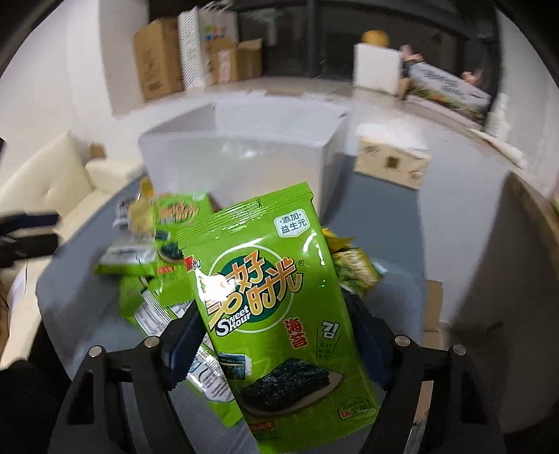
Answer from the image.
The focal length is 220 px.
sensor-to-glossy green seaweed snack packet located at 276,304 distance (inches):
3.7
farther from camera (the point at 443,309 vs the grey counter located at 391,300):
point at 443,309
